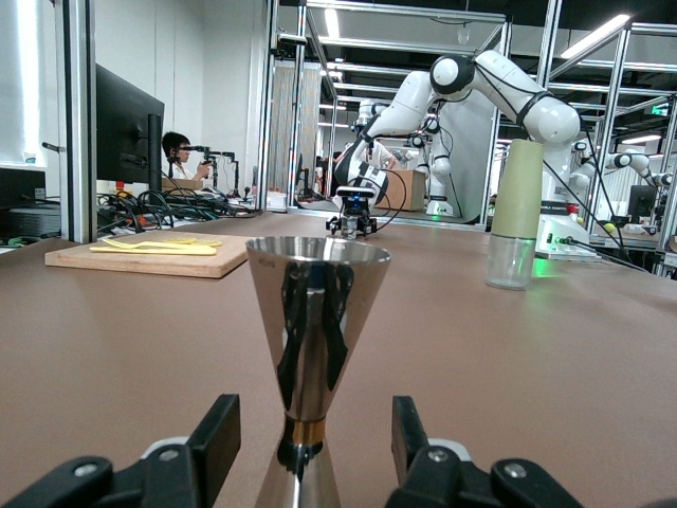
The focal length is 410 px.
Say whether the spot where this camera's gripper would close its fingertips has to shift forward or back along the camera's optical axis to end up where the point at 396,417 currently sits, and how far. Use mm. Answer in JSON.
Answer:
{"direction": "back", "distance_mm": 23}

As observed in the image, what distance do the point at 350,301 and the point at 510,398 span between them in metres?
0.220

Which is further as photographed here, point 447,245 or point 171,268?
point 447,245

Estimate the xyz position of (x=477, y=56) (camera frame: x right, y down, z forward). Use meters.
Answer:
(0.347, -0.520, 1.046)

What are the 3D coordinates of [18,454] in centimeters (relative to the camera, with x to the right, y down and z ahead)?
(-15.0, 9.0, 18.9)

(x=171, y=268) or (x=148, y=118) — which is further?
(x=148, y=118)

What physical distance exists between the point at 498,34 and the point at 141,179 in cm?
211.5

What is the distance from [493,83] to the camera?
3.368ft

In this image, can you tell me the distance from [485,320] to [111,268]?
19.29 inches

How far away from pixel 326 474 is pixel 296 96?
8.196 ft

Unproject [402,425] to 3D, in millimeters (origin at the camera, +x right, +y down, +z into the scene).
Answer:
(19, 53, 131)

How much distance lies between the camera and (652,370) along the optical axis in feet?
1.179

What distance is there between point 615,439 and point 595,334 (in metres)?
0.238

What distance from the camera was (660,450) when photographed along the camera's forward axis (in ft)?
0.777

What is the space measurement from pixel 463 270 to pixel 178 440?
680mm

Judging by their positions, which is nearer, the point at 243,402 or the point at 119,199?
the point at 243,402

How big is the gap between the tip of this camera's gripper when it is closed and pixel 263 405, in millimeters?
97

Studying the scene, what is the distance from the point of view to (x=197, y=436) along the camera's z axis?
12.4 centimetres

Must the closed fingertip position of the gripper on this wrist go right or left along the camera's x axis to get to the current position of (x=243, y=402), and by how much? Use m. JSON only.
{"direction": "left", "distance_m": 0.050}

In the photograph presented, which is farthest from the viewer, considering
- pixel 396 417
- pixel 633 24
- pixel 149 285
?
pixel 633 24

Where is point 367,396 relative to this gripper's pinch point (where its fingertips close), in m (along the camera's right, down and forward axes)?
(0.027, 0.029, 0.108)

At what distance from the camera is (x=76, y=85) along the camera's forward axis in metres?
0.647

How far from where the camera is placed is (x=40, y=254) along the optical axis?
60.0 cm

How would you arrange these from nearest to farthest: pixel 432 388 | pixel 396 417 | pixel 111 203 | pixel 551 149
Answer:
pixel 396 417 → pixel 432 388 → pixel 551 149 → pixel 111 203

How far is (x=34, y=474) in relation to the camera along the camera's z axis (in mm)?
177

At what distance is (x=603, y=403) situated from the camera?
0.948 feet

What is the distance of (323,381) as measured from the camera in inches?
4.97
